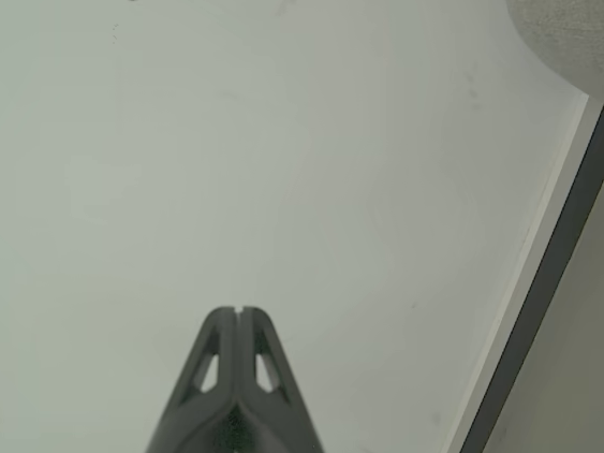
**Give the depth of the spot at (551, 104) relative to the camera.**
~66.9 cm

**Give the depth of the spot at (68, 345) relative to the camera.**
~68.8 cm

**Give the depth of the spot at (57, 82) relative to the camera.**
~56.9 cm

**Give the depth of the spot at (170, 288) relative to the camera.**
~68.0 cm

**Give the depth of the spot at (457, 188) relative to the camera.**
~69.1 cm

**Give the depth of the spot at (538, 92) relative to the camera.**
~66.1 cm

